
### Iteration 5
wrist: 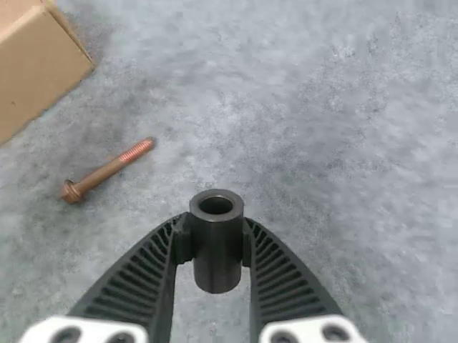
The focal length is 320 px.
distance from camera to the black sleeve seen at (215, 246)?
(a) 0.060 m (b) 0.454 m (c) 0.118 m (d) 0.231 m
c
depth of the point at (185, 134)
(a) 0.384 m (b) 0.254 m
b
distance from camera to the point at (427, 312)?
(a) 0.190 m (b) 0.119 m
a

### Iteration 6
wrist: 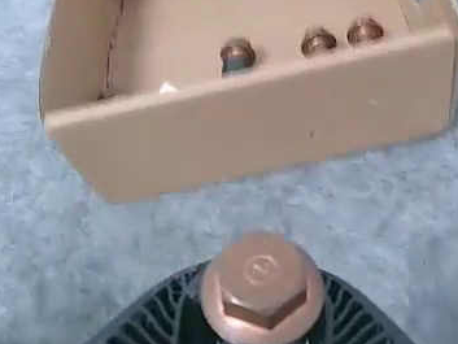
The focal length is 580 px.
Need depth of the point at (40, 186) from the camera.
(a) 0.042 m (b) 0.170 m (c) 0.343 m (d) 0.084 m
c
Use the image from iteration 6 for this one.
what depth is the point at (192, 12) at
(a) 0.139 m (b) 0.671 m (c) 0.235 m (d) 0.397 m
d
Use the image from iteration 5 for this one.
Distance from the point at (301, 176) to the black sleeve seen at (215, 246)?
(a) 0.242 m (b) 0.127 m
b
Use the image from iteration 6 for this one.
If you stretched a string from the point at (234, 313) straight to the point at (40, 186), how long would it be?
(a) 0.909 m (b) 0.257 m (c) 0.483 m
b
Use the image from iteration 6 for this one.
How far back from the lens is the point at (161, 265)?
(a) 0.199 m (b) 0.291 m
b
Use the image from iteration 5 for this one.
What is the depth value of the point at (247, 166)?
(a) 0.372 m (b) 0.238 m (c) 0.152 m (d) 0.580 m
b
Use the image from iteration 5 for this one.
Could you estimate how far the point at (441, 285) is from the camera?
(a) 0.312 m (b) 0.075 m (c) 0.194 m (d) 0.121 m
c
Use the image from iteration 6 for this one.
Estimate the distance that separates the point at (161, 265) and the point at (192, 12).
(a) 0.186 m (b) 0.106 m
a
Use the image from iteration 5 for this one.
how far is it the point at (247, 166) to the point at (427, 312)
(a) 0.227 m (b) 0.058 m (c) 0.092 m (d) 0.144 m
d
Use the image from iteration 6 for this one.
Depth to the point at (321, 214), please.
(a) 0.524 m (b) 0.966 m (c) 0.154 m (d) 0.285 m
d
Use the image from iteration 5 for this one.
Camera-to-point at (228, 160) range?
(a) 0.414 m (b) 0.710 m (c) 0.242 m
c
